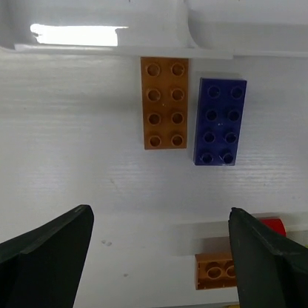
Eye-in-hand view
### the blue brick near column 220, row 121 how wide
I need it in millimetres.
33 mm

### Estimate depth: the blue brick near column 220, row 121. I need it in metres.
0.21 m

